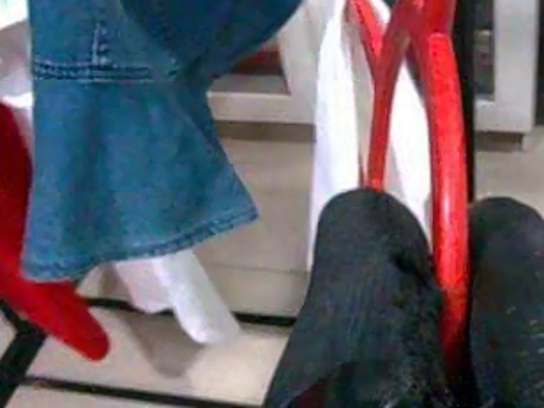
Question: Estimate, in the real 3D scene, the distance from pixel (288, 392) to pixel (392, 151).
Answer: approx. 59 millimeters

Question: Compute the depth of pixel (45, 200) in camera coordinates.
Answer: approx. 499 millimeters

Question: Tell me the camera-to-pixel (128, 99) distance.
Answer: approx. 490 millimeters

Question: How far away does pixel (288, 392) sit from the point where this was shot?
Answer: approx. 64 millimeters

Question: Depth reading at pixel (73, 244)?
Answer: approx. 511 millimeters

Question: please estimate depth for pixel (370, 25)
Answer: approx. 140 millimeters

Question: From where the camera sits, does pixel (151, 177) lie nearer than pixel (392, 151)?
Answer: no

